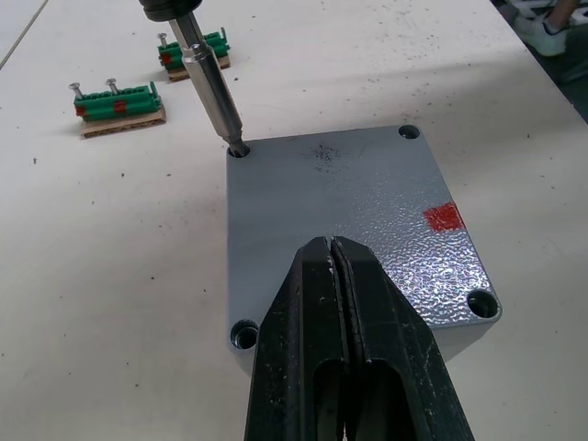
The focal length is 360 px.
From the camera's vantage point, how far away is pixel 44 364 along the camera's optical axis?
0.453 feet

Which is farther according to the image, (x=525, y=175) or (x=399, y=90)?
(x=399, y=90)

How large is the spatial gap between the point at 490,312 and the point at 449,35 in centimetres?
25.4

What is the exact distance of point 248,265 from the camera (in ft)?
0.337

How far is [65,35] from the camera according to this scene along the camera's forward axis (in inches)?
11.24

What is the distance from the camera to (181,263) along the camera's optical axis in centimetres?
16.3

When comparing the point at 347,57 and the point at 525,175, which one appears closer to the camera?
the point at 525,175

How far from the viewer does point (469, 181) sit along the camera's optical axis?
0.616 feet

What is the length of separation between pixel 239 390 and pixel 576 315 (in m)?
0.137

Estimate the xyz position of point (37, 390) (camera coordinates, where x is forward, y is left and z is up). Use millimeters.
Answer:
(132, 96, -65)

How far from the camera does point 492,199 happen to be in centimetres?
18.0

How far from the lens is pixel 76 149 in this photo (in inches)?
8.20

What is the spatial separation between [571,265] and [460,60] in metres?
0.166

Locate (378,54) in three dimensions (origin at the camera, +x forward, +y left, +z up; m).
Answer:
(0.261, -0.061, 0.117)

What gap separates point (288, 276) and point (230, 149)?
6.2 centimetres

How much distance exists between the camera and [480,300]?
9.7 cm

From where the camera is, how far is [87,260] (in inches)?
6.48

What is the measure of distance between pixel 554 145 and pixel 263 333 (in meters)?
0.215

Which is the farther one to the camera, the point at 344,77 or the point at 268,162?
the point at 344,77

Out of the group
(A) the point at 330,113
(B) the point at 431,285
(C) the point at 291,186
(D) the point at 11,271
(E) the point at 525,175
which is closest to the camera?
(B) the point at 431,285

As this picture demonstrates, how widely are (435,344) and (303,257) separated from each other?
35 mm

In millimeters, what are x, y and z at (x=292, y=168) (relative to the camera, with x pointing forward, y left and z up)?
(125, 1, 17)

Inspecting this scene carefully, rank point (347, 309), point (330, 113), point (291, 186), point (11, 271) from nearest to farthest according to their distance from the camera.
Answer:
1. point (347, 309)
2. point (291, 186)
3. point (11, 271)
4. point (330, 113)
